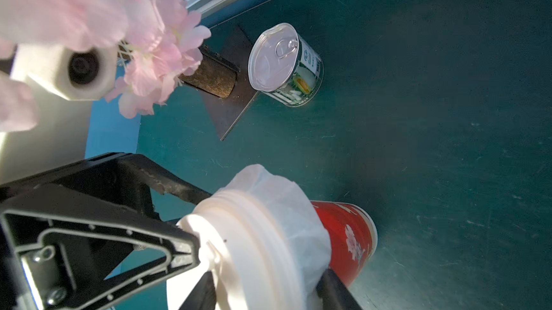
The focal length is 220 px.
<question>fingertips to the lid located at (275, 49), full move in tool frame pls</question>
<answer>1.2 cm right; 9.1 cm up; 22.6 cm forward.</answer>
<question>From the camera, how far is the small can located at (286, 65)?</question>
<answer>24.4 cm.</answer>
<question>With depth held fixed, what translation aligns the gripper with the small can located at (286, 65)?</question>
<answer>2.4 cm right; 7.5 cm up.</answer>
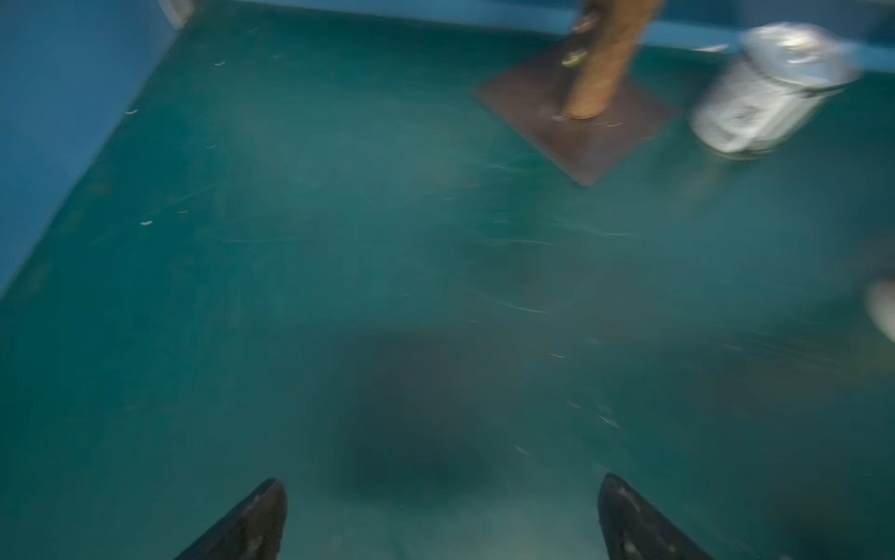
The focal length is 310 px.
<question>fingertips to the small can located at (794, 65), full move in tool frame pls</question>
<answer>25.5 cm right; 12.5 cm up; 21.1 cm forward.</answer>
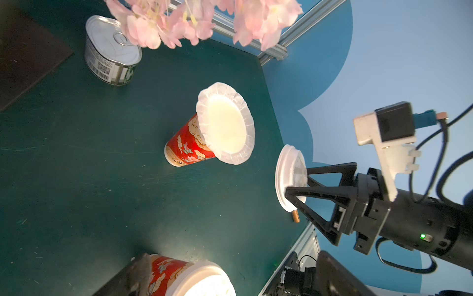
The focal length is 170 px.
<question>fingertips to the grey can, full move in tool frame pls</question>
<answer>19.0 cm left; 10.5 cm up; 23.7 cm forward.</answer>
